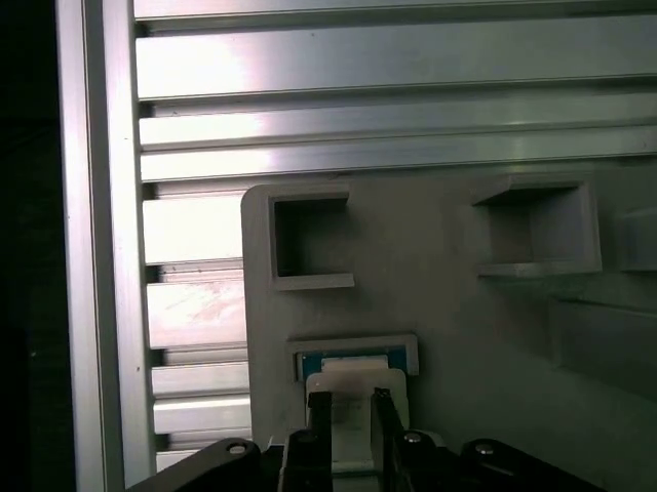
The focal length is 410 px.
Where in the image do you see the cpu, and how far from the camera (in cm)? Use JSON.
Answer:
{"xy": [349, 384], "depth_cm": 17.1}

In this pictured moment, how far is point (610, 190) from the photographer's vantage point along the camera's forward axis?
0.637 feet

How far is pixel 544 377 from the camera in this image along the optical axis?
0.621ft

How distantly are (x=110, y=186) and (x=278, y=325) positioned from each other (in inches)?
4.15

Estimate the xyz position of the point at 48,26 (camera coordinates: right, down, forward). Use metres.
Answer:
(-0.706, -0.570, 1.024)

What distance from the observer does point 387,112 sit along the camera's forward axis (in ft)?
0.654

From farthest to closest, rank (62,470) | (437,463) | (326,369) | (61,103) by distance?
(62,470)
(61,103)
(326,369)
(437,463)

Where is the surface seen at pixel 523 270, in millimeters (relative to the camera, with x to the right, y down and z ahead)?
(74, 7, 152)

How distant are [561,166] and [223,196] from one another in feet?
0.547

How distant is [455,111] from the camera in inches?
7.88

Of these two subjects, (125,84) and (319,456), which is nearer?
(319,456)

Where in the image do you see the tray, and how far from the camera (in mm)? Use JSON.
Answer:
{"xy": [441, 309], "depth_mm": 189}

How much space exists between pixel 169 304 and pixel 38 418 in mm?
1099

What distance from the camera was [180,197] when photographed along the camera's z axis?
0.198 meters

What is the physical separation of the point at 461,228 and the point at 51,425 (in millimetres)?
1186

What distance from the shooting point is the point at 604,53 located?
0.201 metres

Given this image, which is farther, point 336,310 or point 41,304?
point 41,304

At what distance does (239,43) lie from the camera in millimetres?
198

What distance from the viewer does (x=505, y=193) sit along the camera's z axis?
162 mm
